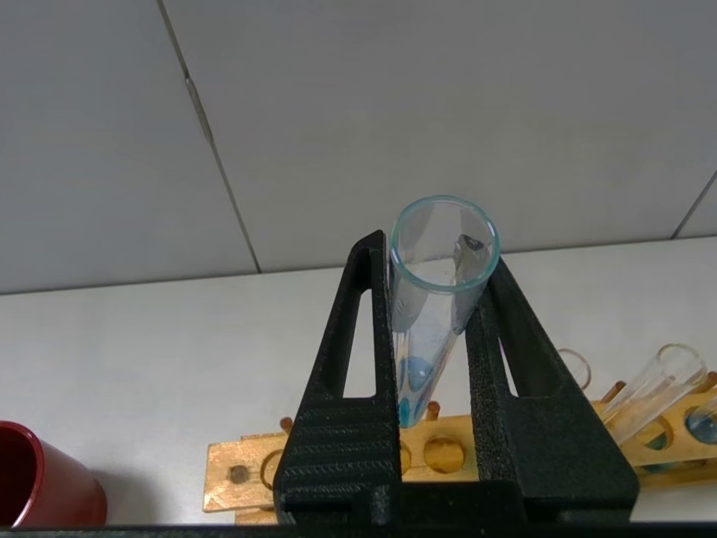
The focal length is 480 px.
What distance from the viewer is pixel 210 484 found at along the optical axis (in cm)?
26.7

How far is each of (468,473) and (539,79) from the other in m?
0.25

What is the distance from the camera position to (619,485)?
0.211 feet

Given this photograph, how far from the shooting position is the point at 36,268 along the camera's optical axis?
0.45 metres

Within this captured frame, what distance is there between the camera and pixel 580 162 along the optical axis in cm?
37.4

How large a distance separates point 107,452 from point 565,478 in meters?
0.39

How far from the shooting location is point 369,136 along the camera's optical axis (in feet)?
1.13

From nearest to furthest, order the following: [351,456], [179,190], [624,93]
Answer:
[351,456], [624,93], [179,190]

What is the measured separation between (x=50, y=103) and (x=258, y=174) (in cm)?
13.7

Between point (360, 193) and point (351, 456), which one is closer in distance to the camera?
point (351, 456)

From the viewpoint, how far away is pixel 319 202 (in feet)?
1.30

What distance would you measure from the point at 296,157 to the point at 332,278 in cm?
13.8

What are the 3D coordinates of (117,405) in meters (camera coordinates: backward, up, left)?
(-0.395, -0.109, 0.192)

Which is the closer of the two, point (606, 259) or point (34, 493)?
point (34, 493)

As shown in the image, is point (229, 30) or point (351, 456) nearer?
point (351, 456)

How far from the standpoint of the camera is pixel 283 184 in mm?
379

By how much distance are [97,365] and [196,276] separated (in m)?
0.11

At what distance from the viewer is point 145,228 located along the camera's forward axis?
1.350ft

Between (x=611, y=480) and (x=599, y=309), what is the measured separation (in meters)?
0.40

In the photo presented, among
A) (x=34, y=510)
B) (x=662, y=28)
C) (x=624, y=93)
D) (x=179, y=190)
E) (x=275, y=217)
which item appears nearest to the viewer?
(x=34, y=510)

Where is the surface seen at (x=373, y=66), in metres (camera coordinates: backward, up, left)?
(-0.303, 0.128, -0.010)

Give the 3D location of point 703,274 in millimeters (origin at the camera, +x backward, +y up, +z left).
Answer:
(-431, -5, -323)

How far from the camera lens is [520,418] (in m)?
0.08
